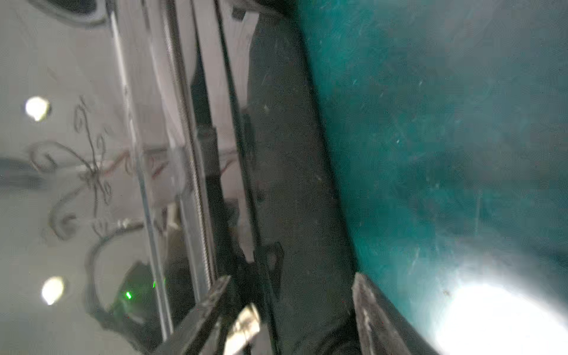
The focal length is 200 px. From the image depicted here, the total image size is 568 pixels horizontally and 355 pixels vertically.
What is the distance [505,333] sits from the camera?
81 millimetres

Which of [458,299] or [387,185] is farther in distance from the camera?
[387,185]

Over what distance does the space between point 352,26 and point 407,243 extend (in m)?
0.134

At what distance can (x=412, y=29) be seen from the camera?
0.325 feet

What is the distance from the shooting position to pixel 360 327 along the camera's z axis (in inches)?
3.04

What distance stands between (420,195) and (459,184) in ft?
0.063

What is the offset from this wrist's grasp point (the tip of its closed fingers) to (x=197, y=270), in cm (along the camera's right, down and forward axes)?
(-5.2, 0.1, 2.2)

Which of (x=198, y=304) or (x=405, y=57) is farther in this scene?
(x=405, y=57)

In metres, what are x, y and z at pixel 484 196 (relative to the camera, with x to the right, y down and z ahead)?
(0.082, 0.008, 0.081)

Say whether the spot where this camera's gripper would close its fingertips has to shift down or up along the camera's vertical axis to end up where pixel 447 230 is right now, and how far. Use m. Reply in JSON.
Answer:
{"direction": "up", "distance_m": 0.026}

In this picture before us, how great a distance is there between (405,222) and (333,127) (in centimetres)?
8.6

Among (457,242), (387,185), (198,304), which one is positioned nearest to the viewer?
(198,304)

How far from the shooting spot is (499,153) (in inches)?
2.98

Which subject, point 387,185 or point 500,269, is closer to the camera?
point 500,269

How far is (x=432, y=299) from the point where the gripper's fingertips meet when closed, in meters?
0.081

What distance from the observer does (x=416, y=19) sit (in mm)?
97

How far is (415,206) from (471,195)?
2.6 centimetres

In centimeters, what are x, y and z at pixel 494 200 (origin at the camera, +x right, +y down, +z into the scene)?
(8.3, 0.9, 7.9)

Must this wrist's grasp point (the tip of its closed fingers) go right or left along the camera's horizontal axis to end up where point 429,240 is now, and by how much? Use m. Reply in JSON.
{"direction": "right", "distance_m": 0.076}

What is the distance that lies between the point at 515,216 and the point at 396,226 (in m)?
0.054

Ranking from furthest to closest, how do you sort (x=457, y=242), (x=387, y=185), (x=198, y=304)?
(x=387, y=185)
(x=457, y=242)
(x=198, y=304)

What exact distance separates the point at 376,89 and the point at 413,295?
11.8 centimetres

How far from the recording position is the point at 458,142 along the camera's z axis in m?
0.087

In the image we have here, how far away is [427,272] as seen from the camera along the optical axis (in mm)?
108

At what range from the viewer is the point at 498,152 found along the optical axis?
0.076m

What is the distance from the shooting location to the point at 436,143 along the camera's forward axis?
9.6 cm

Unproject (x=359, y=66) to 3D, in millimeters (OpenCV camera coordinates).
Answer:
(50, -68, 133)
